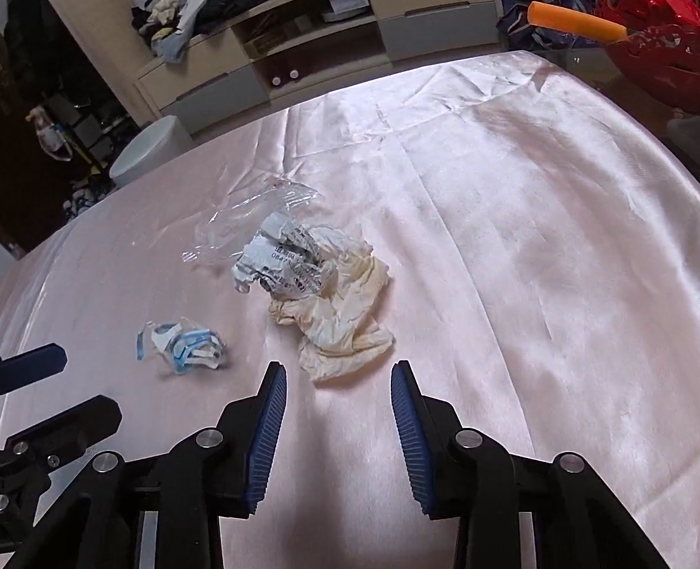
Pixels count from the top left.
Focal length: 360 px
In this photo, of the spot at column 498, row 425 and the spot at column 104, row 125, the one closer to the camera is the spot at column 498, row 425.
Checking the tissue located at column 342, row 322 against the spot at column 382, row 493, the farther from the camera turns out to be the tissue located at column 342, row 322.
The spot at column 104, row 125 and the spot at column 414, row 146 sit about 79.5 in from each other.
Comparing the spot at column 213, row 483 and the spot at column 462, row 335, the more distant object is the spot at column 462, row 335.
